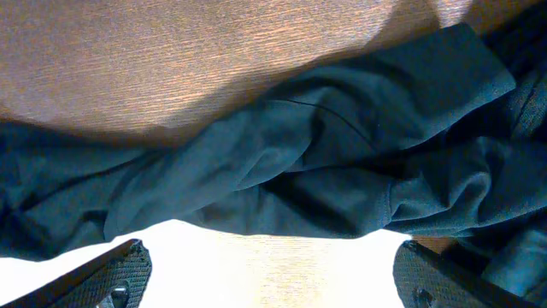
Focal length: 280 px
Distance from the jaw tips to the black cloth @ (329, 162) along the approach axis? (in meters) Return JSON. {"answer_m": 0.099}
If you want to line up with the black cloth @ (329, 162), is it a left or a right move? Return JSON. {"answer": "right"}
